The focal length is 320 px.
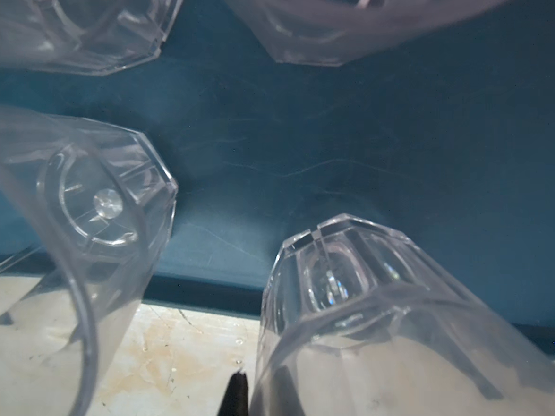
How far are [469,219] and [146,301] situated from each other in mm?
160

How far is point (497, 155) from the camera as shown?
0.480 feet

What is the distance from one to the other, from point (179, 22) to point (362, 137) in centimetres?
9.0

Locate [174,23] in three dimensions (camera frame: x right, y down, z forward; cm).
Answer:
(-4.3, -7.1, 13.0)

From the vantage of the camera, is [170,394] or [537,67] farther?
[170,394]

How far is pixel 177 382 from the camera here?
0.17m

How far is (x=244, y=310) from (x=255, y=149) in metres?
0.07

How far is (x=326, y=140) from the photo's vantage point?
0.14m

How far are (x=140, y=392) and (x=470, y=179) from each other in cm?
20.0

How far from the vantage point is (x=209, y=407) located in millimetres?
177

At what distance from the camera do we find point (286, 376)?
0.09 m

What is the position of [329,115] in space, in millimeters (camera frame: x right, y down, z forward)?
(22, -38, 141)

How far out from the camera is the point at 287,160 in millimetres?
145

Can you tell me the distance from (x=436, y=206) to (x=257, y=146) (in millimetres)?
87

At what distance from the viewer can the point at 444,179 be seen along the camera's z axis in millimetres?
148

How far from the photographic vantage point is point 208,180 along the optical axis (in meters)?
0.15

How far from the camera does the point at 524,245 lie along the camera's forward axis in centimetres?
15.6

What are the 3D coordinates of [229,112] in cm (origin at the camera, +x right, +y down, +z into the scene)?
(-2.1, -3.9, 14.0)

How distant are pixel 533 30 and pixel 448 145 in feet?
0.17

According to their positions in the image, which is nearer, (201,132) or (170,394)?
(201,132)

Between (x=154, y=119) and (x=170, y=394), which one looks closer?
(x=154, y=119)
